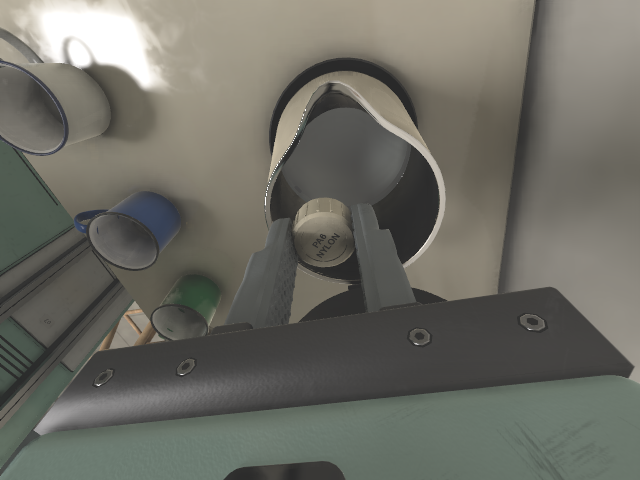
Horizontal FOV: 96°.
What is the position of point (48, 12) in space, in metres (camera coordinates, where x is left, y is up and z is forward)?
(0.291, 0.244, 0.310)

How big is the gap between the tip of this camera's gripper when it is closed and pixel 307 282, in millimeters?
358

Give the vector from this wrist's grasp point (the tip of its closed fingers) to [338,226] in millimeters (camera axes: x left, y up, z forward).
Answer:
(-7, 0, -17)

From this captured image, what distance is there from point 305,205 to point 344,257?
33 millimetres

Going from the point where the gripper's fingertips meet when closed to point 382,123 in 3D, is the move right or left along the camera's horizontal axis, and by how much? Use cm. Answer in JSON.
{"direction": "right", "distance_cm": 3.3}

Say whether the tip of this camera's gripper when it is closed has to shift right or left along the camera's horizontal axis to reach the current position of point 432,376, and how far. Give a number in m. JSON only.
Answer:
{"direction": "right", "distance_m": 0.017}

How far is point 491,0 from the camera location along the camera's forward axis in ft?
0.968

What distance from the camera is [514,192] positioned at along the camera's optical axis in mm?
417

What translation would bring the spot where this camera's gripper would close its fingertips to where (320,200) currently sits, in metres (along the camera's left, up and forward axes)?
(0.002, 0.013, -0.008)

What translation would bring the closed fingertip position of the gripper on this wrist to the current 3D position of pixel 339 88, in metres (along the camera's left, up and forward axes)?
(-0.008, 0.074, 0.000)

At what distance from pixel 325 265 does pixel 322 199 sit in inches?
1.32

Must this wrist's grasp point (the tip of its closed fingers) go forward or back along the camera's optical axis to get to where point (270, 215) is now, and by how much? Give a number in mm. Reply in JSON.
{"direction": "forward", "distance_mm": 43}

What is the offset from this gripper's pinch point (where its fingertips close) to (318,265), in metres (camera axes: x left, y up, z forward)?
(0.003, -0.020, -0.005)

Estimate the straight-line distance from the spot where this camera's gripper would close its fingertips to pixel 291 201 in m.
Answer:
0.165

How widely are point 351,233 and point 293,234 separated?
2.8cm

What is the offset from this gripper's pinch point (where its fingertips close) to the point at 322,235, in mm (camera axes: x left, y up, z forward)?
(1, -4, -15)

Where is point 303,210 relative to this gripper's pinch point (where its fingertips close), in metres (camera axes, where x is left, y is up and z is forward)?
(0.010, 0.008, -0.010)

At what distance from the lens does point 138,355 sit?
7.0 cm

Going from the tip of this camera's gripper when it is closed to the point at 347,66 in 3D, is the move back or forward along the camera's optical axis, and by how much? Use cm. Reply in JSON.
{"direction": "forward", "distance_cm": 16.1}

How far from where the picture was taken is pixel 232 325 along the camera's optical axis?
85 millimetres
